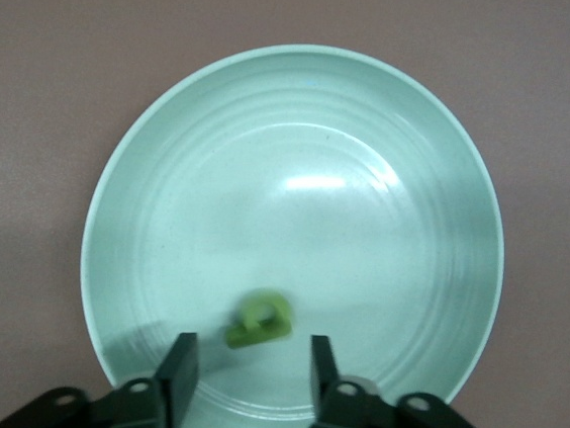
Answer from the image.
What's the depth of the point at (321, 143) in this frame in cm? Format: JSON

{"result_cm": 19.7}

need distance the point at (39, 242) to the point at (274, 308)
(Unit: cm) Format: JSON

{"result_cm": 11.2}

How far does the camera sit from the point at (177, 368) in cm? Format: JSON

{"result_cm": 13.3}

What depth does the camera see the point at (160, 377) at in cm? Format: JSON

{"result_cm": 12.7}

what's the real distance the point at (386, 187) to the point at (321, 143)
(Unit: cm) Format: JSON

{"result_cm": 4.2}

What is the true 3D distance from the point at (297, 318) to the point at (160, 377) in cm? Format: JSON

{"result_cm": 8.3}

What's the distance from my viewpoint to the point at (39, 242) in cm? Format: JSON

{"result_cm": 17.5}

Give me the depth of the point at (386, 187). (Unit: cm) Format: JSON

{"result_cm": 20.5}

